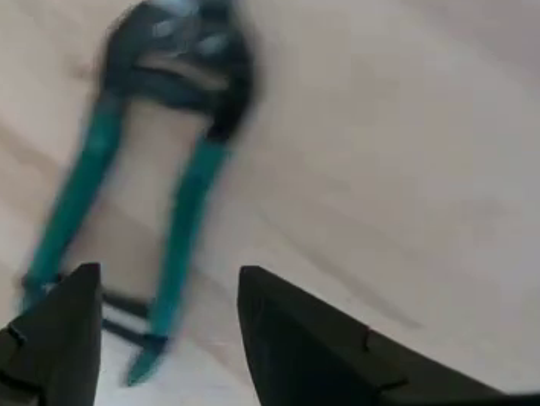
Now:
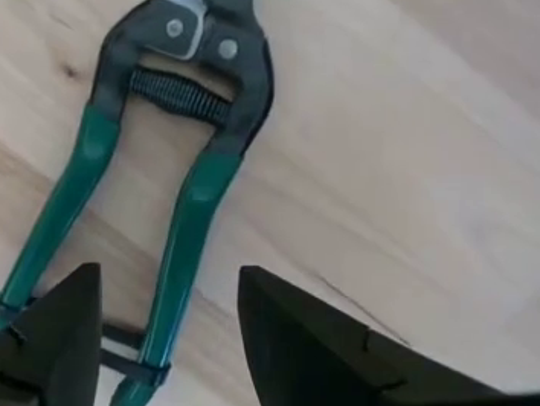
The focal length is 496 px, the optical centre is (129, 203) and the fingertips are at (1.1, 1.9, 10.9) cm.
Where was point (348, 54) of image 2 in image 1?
[331, 42]
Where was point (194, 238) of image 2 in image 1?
[191, 223]
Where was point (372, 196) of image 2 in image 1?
[363, 177]
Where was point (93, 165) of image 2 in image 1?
[100, 157]
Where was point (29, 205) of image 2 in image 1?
[51, 192]
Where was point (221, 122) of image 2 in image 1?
[212, 113]
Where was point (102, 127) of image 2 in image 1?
[106, 122]
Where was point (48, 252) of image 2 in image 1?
[67, 235]
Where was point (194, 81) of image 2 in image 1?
[184, 76]
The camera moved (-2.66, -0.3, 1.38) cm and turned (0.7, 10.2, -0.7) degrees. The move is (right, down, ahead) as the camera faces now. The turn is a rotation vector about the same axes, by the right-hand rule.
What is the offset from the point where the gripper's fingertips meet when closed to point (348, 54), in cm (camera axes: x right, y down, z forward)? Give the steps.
In image 1: (331, 42)
Lens distortion: small
Corrected for the turn = (331, 42) rotated by (-0.7, -10.2, 0.7) degrees = (235, 59)
Disparity in x = 235 − 348 = -113 px
Pixels from centre = 235 − 129 = 106 px
Depth = (focal length × move right − pixels from centre × move ahead) / disparity = (496 × (-2.66) − 106 × 1.38) / (-113) = (-1319.36 − 146.28) / (-113) = -1465.64 / (-113) = 13.0 cm
Right of the camera = (x − centre x) × depth / focal length = (348 − 129) × 13.0 / 496 = 5.7 cm
Down from the camera = (y − centre y) × depth / focal length = (54 − 203) × 13.0 / 496 = -3.9 cm
Offset = (right, down, depth) − fingertips = (5.7, -3.9, 13.0) − (1.1, 1.9, 10.9) = (4.6, -5.8, 2.1) cm
Would the fingertips close on that exact spot? no
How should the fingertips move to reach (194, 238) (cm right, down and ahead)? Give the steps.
In image 1: (191, 223)
Lens distortion: small
Corrected for the turn = (191, 223) rotated by (-0.7, -10.2, 0.7) degrees = (102, 229)
Disparity in x = 102 − 194 = -92 px
Pixels from centre = 102 − 129 = -27 px
Depth = (focal length × move right − pixels from centre × move ahead) / disparity = (496 × (-2.66) − (-27) × 1.38) / (-92) = (-1319.36 − (-37.26)) / (-92) = -1282.1 / (-92) = 13.9 cm
Right of the camera = (x − centre x) × depth / focal length = (194 − 129) × 13.9 / 496 = 1.8 cm
Down from the camera = (y − centre y) × depth / focal length = (238 − 203) × 13.9 / 496 = 1.0 cm
Offset = (right, down, depth) − fingertips = (1.8, 1.0, 13.9) − (1.1, 1.9, 10.9) = (0.7, -0.9, 3.0) cm
Would the fingertips close on that exact spot? no
